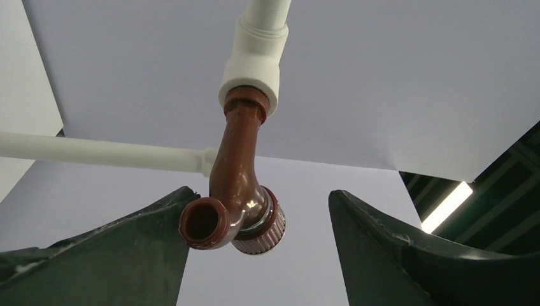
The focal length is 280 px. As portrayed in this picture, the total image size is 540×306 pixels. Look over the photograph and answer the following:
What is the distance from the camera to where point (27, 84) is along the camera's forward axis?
50.8 centimetres

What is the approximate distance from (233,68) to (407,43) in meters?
0.519

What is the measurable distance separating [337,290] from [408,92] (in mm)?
459

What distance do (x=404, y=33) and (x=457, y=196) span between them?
3.859 ft

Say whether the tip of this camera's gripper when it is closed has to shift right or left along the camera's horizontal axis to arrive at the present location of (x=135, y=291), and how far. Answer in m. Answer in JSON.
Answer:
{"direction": "left", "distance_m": 0.032}

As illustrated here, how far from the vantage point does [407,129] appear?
0.701 metres

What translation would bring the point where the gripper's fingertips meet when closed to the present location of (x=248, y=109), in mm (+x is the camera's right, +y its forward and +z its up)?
(-9, 13, 43)

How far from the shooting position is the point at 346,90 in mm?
624

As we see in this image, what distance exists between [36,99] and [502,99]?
3.347 ft

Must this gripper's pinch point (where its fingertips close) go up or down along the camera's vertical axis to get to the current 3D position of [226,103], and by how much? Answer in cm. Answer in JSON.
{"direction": "up", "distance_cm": 4.8}

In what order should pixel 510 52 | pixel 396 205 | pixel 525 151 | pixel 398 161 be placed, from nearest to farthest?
1. pixel 510 52
2. pixel 396 205
3. pixel 398 161
4. pixel 525 151

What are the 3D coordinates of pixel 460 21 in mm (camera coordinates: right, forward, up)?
(374, 528, 252)

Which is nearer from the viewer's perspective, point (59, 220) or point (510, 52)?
point (59, 220)

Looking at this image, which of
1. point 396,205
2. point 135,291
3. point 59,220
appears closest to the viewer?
point 135,291

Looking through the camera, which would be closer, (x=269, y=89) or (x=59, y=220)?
(x=269, y=89)

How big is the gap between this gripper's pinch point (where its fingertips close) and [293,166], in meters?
0.609

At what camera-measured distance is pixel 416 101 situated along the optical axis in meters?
0.646

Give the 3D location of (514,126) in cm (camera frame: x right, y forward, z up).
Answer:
(63.7, 70.0, 6.5)

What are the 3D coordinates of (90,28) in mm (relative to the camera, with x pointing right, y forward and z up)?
(-344, 525, 238)

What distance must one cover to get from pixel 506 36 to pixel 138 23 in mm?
731

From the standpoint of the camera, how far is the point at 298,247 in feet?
1.922

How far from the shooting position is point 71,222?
0.521 meters

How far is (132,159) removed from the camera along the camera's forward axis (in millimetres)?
284

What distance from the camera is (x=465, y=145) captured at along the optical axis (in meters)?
0.739

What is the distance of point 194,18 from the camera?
1.730 ft

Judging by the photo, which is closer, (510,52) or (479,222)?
(510,52)

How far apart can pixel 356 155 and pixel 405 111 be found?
170mm
